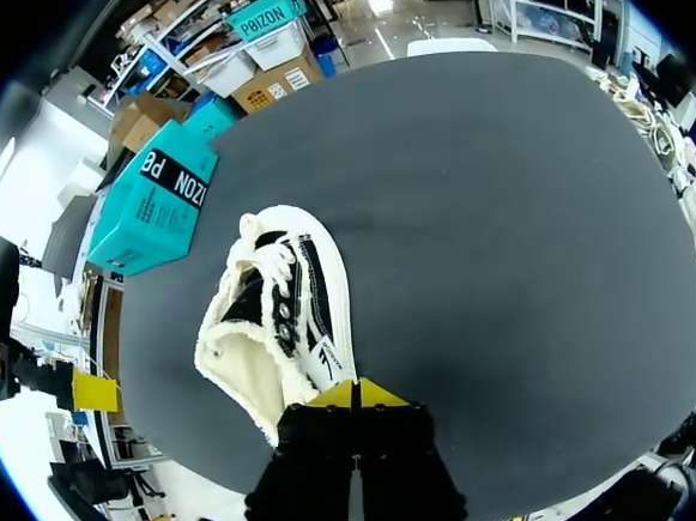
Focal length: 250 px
Pixel x=411, y=338 is how far from the camera, in millimeters? Roughly is fine. Spell it out.

two hundred seven millimetres

Measure pixel x=411, y=338 to pixel x=495, y=131, straight line. In millimeters, please. Roughly is fine. Spell it out.

two hundred sixty-seven millimetres

How far does pixel x=495, y=131 lie from the point of view of this shot, in millimeters? Roughly is fine. Spell it out.

two hundred forty-five millimetres

So how far away from us is pixel x=538, y=205 in this picture, in millimeters? Roughly is fine. Spell it out.

one hundred ninety-nine millimetres

What's the difference between how far pixel x=173, y=186 is and how far pixel x=484, y=179 is from the camera, in millimeters? Roughly is fine. Spell it out.

one hundred eleven millimetres

When you look at this picture and think about how far things are from the camera, which would you say is nearer, pixel x=186, y=168 or pixel x=243, y=139?

pixel x=186, y=168

